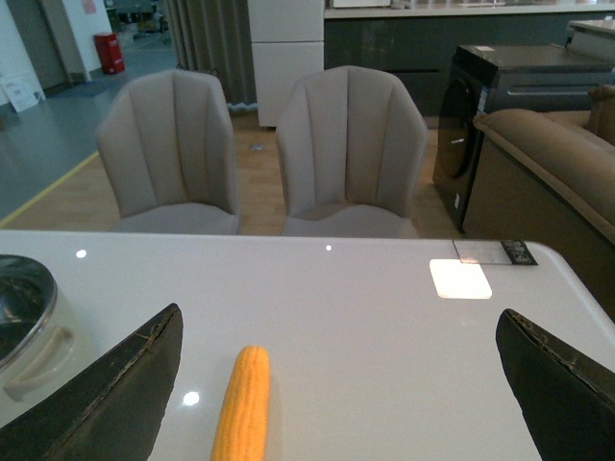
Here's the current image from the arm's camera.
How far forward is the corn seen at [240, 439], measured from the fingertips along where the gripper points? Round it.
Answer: 14 cm.
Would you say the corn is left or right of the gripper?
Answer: Left.
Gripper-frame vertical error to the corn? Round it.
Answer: Down 27 cm.
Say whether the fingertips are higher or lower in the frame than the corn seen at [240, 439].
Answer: Higher.
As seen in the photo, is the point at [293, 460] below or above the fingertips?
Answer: Below.
